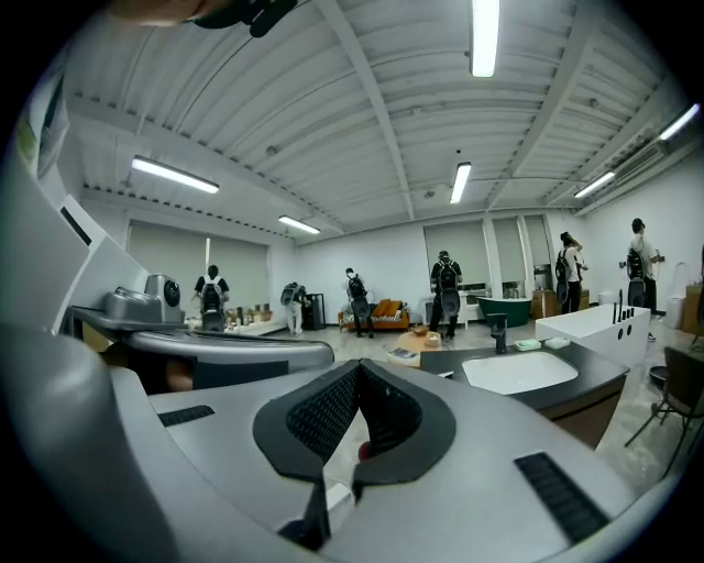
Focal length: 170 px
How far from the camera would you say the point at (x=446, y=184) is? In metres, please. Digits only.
2.58
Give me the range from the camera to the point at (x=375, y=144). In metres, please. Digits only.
1.73
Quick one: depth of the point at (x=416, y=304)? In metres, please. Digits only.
3.88
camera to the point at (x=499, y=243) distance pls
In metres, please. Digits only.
3.26
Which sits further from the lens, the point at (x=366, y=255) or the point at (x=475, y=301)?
point at (x=366, y=255)
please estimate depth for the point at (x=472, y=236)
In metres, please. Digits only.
3.56
